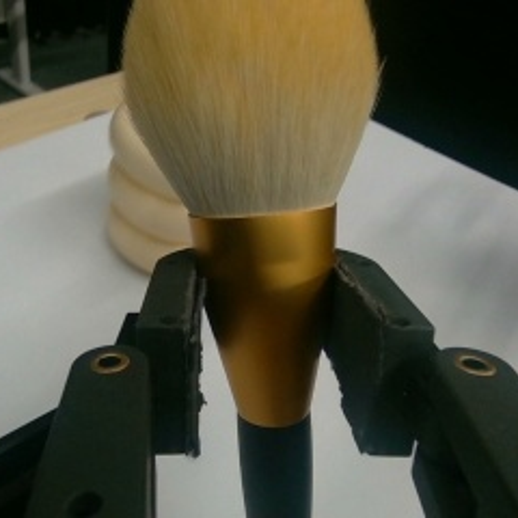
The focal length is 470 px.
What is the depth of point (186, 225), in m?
0.28
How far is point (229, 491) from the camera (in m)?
0.23
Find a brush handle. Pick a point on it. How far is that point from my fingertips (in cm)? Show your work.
Where the fingertips would meet: at (262, 290), depth: about 11.4 cm
Brush handle: at (275, 447), depth: about 9.3 cm
Ahead = object depth - fingertip depth = 9.3 - 11.4 = -2.1 cm
Right of the fingertips: about 0.1 cm
Down from the fingertips: about 3.0 cm
Total distance = sqrt(ahead^2 + right^2 + down^2) = sqrt((-2.1)^2 + 0.1^2 + 3.0^2) = 3.7 cm
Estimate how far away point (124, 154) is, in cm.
26.5
